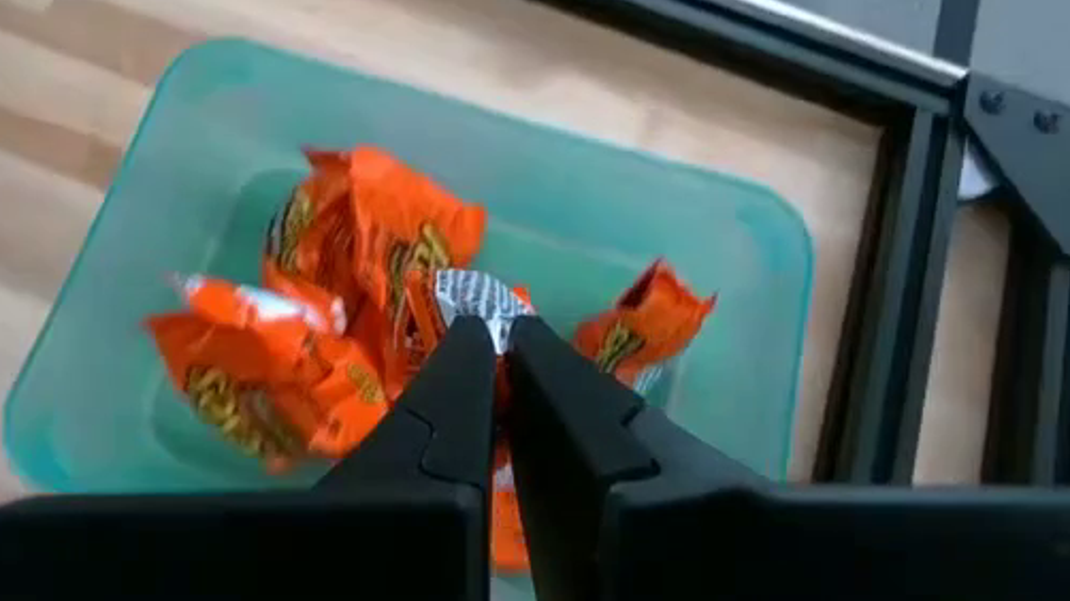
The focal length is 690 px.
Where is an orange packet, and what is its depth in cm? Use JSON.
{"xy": [644, 331], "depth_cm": 21.5}
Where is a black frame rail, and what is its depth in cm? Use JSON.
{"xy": [943, 109], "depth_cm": 25.8}
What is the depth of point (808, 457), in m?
0.235
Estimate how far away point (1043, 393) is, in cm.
22.6
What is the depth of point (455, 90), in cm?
27.2
